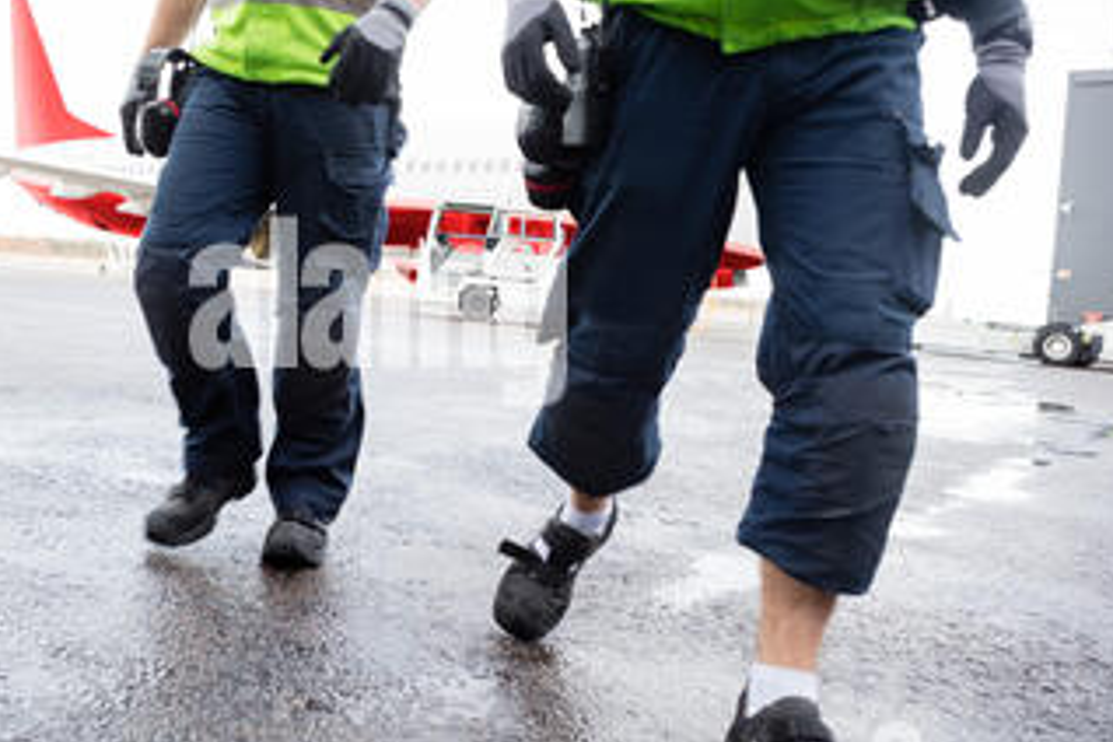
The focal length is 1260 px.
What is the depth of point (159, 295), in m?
2.402
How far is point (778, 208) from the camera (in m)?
1.711
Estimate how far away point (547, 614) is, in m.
2.040
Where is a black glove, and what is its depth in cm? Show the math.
Location: (995, 113)
Edge pixels: (981, 197), (1009, 40)
Size in the image = √((1009 − 981)² + (197 − 40)²) = 159 px
Actual size ≈ 22.0 cm
Depth = focal length × actual size / size in the image = 1260 × 22.0 / 159 = 174.3 cm
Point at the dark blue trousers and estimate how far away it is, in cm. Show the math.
Location: (813, 257)
Edge pixels: (757, 54), (778, 565)
Size in the image = √((778 − 757)² + (565 − 54)²) = 511 px
Actual size ≈ 67.8 cm
Depth = focal length × actual size / size in the image = 1260 × 67.8 / 511 = 167.2 cm
